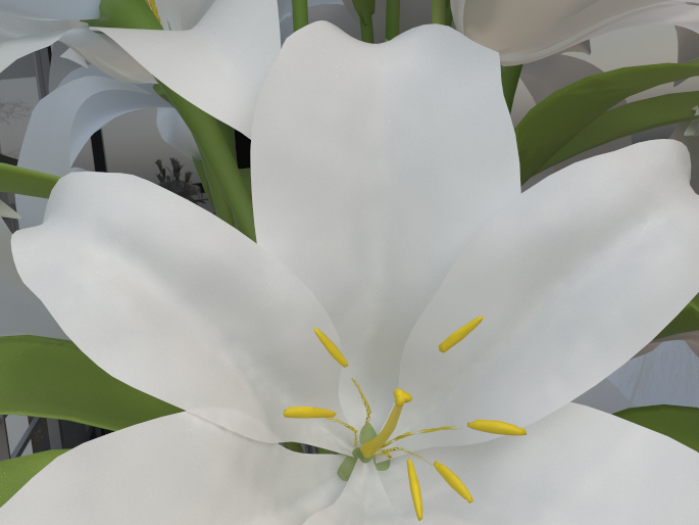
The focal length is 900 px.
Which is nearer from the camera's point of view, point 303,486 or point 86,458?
point 86,458

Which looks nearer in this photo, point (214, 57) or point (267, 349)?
point (267, 349)

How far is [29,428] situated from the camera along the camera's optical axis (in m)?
3.63

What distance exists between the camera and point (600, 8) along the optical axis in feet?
0.89

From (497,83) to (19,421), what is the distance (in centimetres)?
253

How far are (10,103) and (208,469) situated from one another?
4.54m

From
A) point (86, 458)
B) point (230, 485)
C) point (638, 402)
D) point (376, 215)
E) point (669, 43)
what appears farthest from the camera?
point (669, 43)

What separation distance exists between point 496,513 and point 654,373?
2309 millimetres

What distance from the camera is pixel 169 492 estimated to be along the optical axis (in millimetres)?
212

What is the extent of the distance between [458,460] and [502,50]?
13cm

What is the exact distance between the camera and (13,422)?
2.44 meters

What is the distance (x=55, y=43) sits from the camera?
1.75 ft

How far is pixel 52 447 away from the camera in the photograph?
410 centimetres

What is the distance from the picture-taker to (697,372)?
7.60ft

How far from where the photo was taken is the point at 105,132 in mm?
3531

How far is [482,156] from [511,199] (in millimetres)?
14

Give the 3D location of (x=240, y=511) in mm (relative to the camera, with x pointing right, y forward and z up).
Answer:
(-28, 232, -64)

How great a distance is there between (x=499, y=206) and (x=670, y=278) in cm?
5

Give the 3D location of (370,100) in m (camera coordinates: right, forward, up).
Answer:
(0.01, 0.24, 0.04)

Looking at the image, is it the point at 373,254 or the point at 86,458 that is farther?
the point at 373,254

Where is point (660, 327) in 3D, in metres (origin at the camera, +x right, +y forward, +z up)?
(0.07, 0.21, -0.02)

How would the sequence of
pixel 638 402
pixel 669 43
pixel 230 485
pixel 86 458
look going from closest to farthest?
pixel 86 458 < pixel 230 485 < pixel 638 402 < pixel 669 43

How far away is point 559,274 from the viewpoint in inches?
8.8
